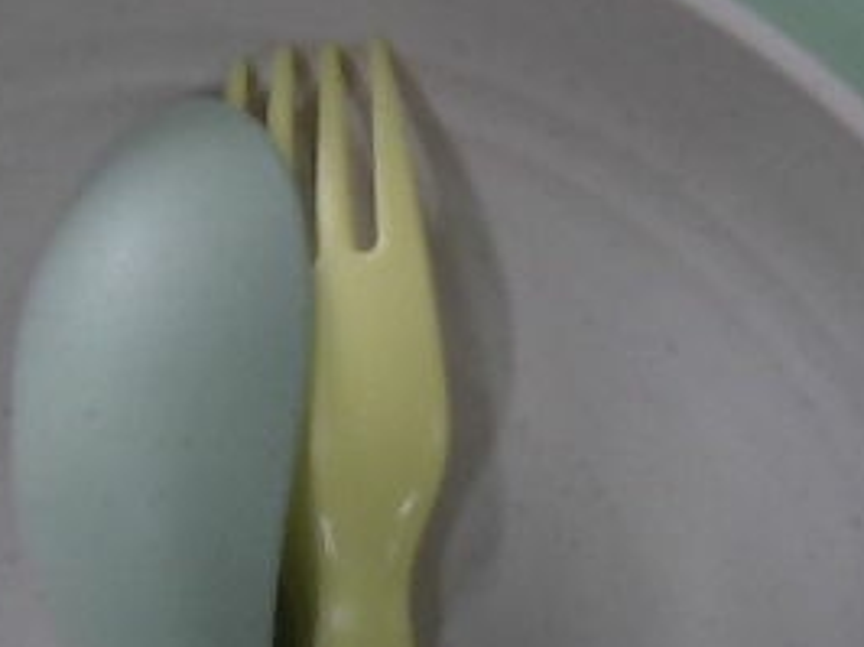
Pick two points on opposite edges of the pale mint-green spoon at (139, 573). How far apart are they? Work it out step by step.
Actual size ≈ 2.5 cm
Edges: (40, 572), (273, 576)
Apparent size = √((273 − 40)² + (576 − 572)²) = 233 px
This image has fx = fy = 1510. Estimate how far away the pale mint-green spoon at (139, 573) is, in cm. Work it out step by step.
Distance from the camera = focal length × actual size ÷ apparent size = 1510 × 2.5 ÷ 233 = 16.2 cm
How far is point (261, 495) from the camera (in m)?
0.160
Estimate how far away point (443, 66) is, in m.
0.164
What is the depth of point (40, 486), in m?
0.159
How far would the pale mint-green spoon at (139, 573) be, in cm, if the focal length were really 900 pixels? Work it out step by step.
Distance from the camera = focal length × actual size ÷ apparent size = 900 × 2.5 ÷ 233 = 9.7 cm
